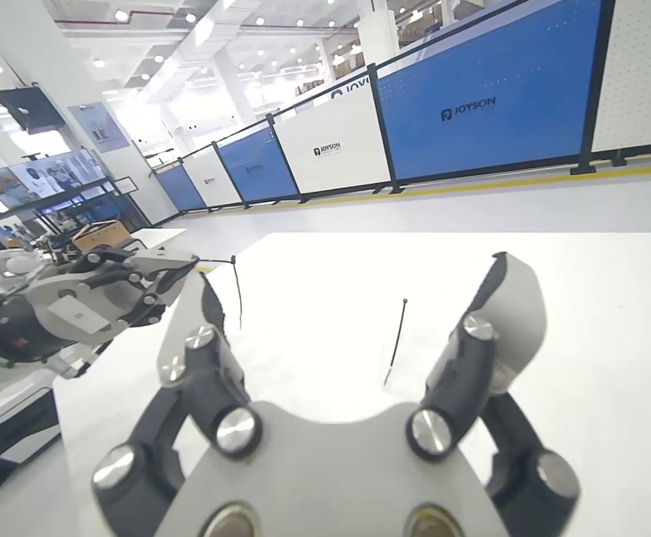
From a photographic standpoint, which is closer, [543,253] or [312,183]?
[543,253]

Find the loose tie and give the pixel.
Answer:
(398,335)

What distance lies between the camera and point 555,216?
1385 millimetres

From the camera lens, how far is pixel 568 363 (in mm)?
223

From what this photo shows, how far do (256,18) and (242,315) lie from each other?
21.369 ft

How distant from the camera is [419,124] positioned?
2.060 meters

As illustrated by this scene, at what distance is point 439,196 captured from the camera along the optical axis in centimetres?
210.2

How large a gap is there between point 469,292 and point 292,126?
297.0 cm

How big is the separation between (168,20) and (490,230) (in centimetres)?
667.4

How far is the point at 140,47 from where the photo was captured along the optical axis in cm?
483.7

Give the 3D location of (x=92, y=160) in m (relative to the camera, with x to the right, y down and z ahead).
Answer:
(-3.556, -1.673, 4.060)

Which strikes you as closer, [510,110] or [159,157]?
[510,110]

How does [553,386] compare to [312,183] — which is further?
[312,183]

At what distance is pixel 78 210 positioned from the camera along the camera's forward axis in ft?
12.917

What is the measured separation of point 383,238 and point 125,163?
18.506ft

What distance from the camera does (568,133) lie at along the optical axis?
157.6cm

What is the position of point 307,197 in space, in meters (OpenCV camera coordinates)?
(-0.182, -0.935, 3.259)

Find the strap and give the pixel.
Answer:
(239, 294)

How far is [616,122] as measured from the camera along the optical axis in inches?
54.17
